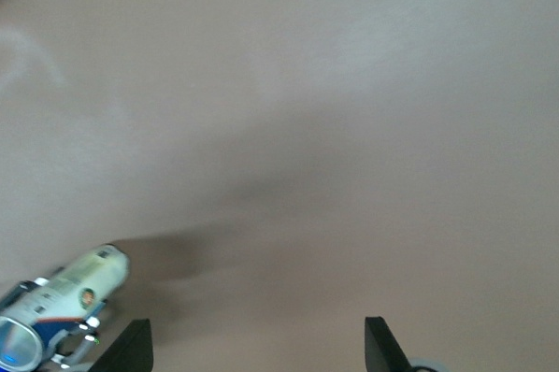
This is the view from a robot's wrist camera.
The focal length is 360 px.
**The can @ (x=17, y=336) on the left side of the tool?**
Yep

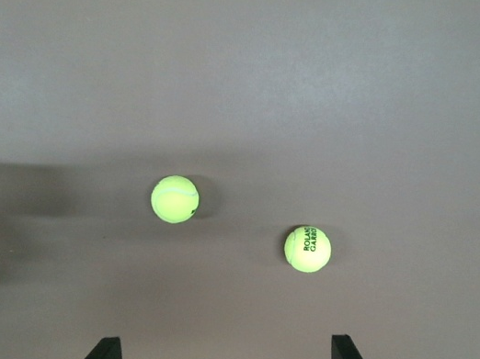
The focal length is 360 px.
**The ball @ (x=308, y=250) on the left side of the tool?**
Nope

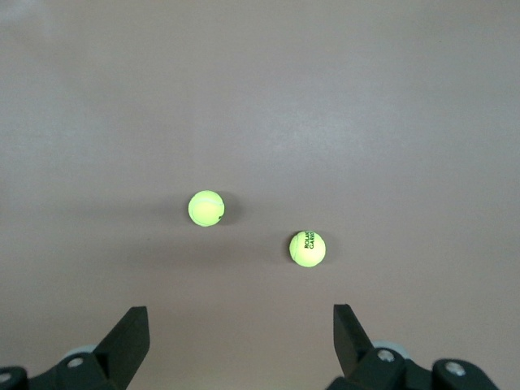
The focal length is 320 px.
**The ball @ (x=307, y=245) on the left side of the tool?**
Nope

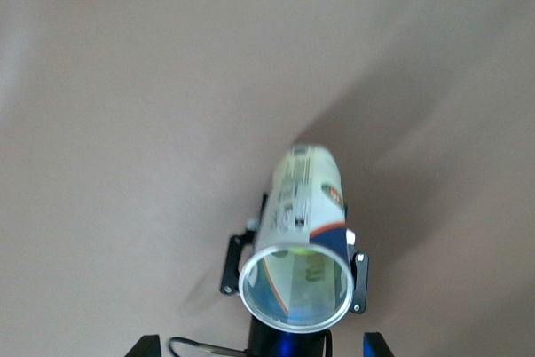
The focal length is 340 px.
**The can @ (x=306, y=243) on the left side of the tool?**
Nope

